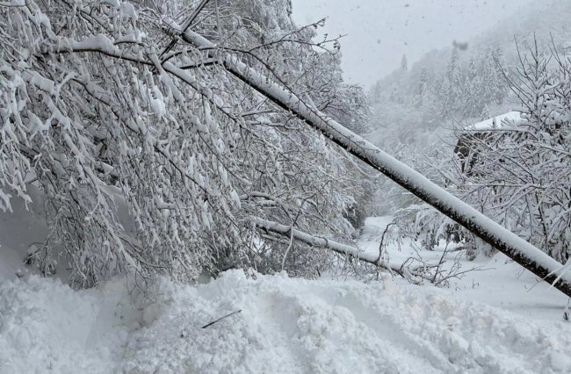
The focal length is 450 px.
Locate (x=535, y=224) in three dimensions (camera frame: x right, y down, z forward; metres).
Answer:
(3.43, 0.51, 6.23)

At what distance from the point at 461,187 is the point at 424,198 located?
151 inches

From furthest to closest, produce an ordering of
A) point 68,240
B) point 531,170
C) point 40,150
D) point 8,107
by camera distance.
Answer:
point 531,170, point 68,240, point 40,150, point 8,107

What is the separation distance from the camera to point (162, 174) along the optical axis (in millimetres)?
3691

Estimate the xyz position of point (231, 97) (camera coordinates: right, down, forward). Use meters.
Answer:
(-0.52, -0.86, 4.33)

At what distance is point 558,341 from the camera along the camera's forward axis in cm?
339

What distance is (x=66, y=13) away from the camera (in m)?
3.29

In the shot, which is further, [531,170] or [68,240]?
[531,170]

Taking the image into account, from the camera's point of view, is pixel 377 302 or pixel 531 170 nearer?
pixel 377 302

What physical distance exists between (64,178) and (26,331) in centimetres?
118

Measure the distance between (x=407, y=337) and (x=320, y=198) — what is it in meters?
3.75

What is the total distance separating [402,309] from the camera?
3.91 meters

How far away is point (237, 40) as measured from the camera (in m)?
5.78

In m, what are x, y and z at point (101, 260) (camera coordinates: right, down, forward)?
(-1.60, 0.64, 3.95)

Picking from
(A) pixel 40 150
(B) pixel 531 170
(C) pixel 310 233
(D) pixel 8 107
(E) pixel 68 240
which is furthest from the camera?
(C) pixel 310 233

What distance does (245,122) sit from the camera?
13.6 feet

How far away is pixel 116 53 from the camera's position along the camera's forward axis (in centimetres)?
305

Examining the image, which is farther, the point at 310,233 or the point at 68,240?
the point at 310,233

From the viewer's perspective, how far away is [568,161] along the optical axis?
5488 millimetres

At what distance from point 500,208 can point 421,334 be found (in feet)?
11.5

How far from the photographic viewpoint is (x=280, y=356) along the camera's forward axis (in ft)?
11.3

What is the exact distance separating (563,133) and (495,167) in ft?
3.20

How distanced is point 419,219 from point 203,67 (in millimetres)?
6630
